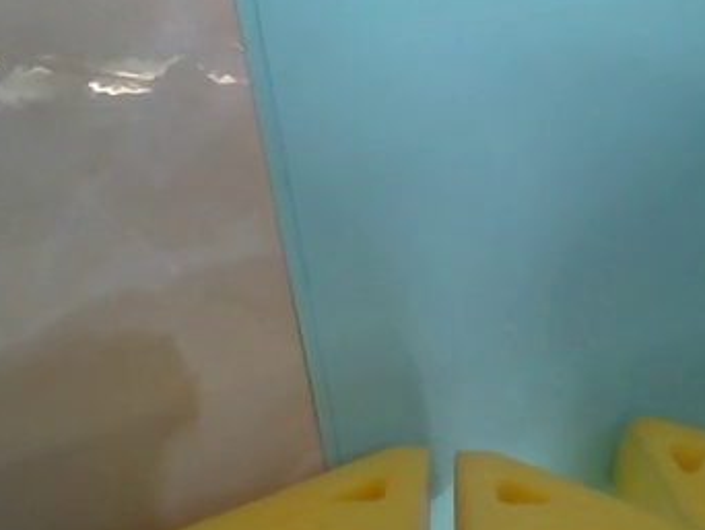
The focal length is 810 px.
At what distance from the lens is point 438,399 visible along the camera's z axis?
9.4 cm

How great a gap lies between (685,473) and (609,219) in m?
0.031

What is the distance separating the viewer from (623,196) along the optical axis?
10.1cm

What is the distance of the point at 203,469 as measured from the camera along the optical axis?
3.19 inches

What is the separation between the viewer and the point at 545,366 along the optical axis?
4.00 inches

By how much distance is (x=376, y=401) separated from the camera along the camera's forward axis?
91 millimetres

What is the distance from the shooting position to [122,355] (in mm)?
74

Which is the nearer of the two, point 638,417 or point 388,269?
point 388,269

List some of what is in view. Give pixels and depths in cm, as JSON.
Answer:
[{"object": "sheet", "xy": [576, 104], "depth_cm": 9.4}]

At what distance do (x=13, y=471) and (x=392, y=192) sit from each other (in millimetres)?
42

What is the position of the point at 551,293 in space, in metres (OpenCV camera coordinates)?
(0.025, 0.004, 0.099)

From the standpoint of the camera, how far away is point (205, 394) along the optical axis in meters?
0.079

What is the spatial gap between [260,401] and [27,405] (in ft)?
0.071

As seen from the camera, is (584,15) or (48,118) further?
(584,15)

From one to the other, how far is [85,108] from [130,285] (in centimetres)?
1.6

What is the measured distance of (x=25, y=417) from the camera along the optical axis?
2.78 inches

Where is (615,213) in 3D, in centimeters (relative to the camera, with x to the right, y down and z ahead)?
(3.4, -0.7, 10.1)
